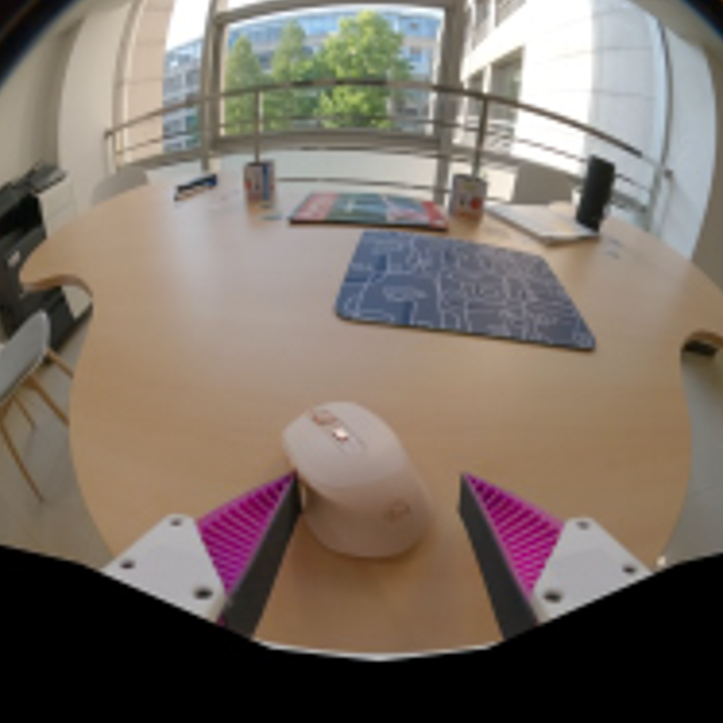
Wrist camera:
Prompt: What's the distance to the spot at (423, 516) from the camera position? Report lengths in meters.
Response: About 0.173 meters

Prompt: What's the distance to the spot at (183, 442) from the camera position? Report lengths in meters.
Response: About 0.224 meters

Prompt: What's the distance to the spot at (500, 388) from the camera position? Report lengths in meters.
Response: About 0.275 meters

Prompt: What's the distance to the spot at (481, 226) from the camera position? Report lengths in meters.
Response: About 0.581 meters

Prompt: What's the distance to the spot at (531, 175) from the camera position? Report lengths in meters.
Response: About 1.282 meters

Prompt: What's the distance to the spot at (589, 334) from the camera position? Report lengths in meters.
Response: About 0.337 meters

